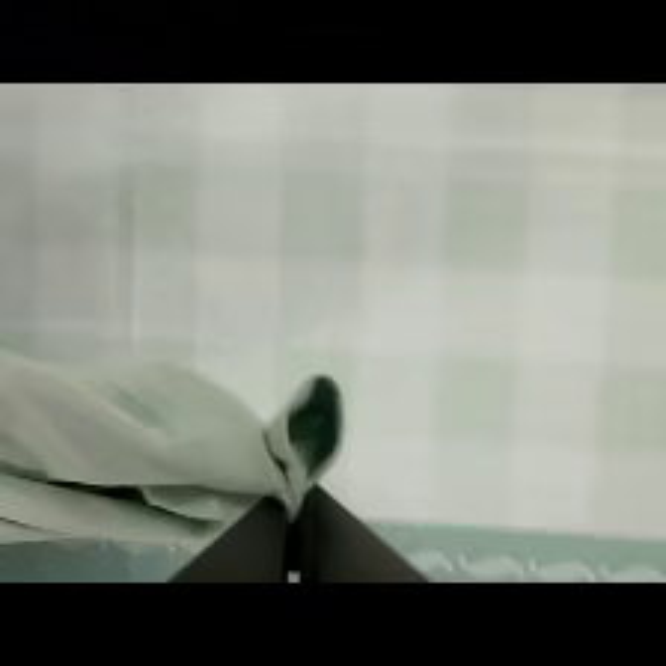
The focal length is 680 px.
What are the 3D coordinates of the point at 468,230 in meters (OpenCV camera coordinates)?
(0.088, -0.069, 0.336)

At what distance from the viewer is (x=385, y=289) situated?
340mm

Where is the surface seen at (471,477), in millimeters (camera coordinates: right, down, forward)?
(92, 54, 344)

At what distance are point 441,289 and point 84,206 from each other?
182mm

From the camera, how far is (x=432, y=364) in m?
0.342

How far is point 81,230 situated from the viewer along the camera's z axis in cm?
34.1

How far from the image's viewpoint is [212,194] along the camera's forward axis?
33.7cm

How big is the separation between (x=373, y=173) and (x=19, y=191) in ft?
0.575

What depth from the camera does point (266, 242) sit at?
0.339 meters

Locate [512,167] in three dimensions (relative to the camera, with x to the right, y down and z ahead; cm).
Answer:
(10.9, -9.8, 33.2)

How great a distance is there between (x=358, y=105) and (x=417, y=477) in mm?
185

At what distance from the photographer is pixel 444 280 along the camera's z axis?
339 mm

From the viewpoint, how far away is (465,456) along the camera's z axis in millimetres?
344

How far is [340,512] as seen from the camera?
0.170 m

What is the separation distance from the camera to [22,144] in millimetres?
337

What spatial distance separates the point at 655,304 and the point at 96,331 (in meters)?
0.278

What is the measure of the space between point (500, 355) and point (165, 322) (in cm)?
17.0

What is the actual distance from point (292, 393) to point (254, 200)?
0.098 metres
